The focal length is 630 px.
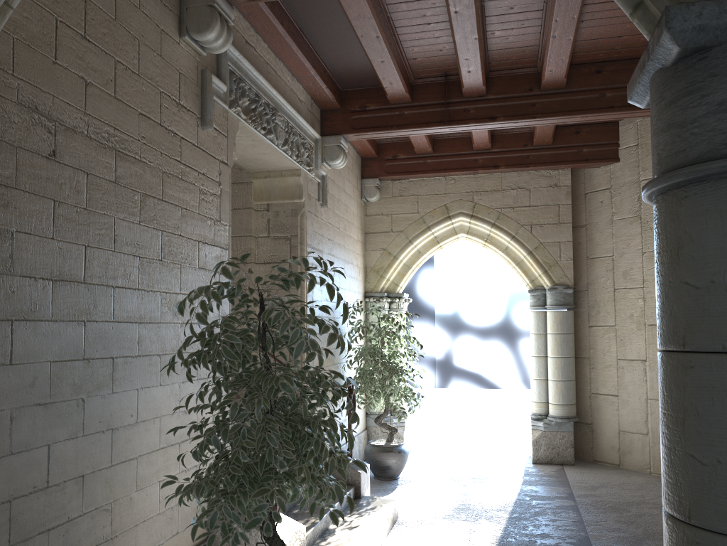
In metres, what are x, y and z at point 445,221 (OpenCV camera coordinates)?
(0.86, -0.84, 6.56)

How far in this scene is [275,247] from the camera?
4.79 m

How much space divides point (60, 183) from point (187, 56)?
1195 mm

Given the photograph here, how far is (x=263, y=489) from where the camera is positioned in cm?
211

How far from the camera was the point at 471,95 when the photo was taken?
4908mm

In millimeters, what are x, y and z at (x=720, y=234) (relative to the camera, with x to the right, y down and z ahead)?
(462, -88, 815)

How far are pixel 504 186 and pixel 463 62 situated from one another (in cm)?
232

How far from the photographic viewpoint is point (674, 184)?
871mm

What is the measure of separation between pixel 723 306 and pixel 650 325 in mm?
5420

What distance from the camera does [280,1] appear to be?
378 centimetres

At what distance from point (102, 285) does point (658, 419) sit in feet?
16.6

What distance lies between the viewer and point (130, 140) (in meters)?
2.56

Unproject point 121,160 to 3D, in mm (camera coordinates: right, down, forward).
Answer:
(-961, -562, 2493)

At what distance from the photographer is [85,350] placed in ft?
7.42

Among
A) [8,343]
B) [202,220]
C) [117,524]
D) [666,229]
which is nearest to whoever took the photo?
[666,229]

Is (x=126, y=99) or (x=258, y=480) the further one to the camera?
(x=126, y=99)

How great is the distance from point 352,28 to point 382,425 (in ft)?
11.0

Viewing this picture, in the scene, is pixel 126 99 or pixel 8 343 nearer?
pixel 8 343

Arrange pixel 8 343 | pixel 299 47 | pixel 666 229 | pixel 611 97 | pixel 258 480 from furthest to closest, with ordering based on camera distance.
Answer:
pixel 611 97 → pixel 299 47 → pixel 258 480 → pixel 8 343 → pixel 666 229

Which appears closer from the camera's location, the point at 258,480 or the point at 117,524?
the point at 258,480

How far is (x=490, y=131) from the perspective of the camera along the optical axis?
6194mm

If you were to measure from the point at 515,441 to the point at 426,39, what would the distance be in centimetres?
488

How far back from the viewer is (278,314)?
7.19 ft
